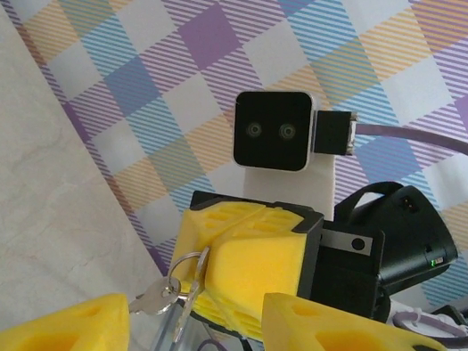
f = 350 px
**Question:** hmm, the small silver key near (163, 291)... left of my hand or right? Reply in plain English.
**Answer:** Relative to my fingers, the small silver key near (163, 291) is on my left.

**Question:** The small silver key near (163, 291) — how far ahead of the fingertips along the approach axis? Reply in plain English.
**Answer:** The axial distance from the jaws to the small silver key near (163, 291) is 32 millimeters.

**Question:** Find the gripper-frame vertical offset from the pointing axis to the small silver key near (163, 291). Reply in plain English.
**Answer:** In the gripper's frame, the vertical correction needed to align with the small silver key near (163, 291) is 23 millimeters down.

